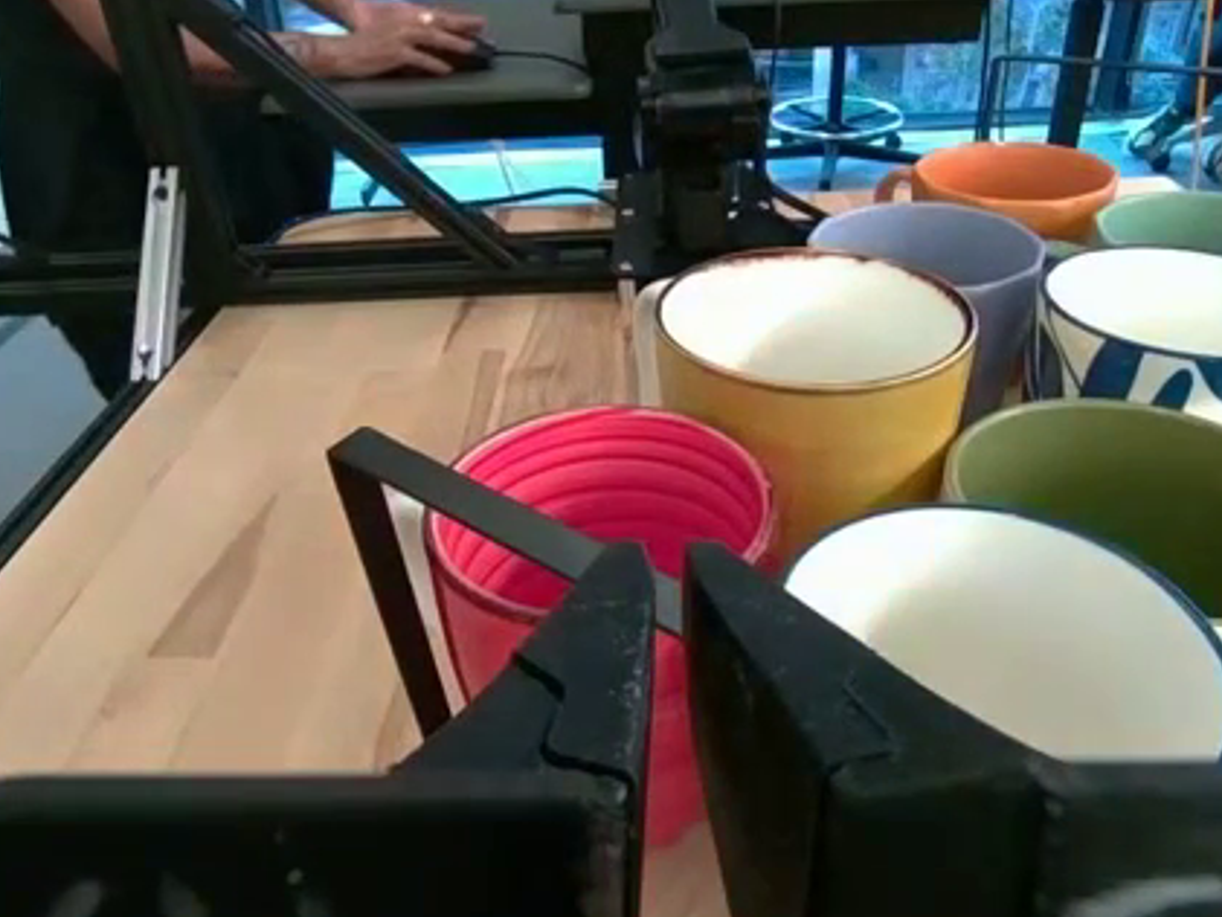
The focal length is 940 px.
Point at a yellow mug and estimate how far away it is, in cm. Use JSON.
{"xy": [805, 343], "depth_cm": 29.9}
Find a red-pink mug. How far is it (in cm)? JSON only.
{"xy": [637, 474], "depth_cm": 25.6}
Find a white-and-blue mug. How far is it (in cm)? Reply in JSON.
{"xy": [1197, 332], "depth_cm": 28.7}
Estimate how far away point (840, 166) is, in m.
3.164
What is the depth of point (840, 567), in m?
0.206
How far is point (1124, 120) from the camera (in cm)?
336.6
